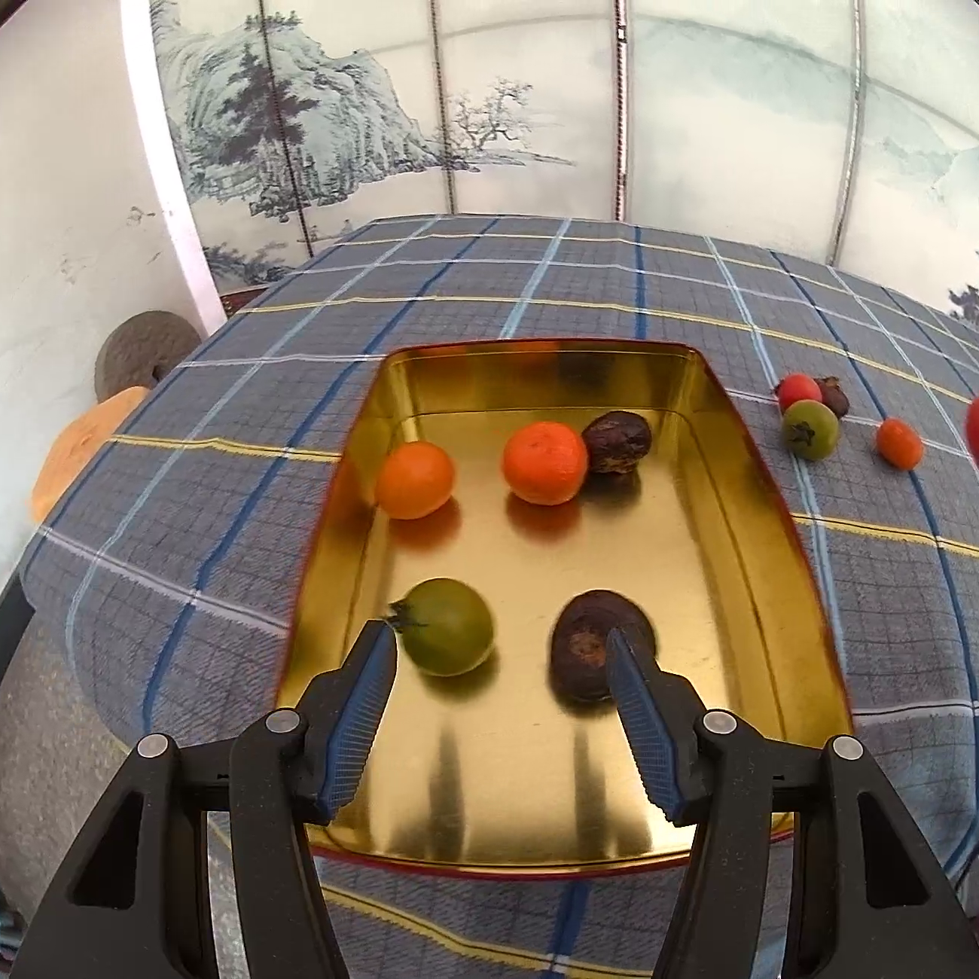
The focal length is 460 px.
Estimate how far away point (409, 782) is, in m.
0.144
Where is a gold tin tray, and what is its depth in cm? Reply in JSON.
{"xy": [486, 776], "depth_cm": 14.5}
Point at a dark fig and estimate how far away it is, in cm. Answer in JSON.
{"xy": [828, 385], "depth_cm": 25.2}
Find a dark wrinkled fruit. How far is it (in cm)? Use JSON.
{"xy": [619, 437], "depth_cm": 21.3}
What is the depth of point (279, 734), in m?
0.069
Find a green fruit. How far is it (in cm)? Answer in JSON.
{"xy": [443, 620], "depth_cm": 15.3}
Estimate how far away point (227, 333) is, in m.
0.403
